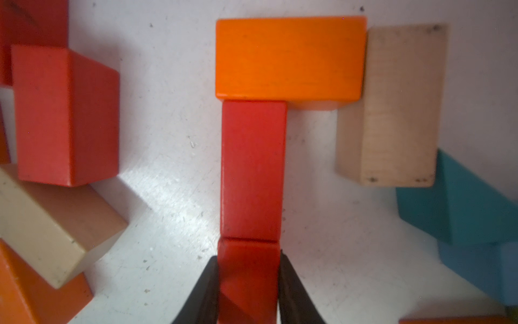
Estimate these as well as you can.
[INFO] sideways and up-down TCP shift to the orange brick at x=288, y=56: Right 14 millimetres, up 90 millimetres
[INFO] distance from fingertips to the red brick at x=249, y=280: 14 millimetres
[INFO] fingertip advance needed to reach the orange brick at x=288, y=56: 21 millimetres
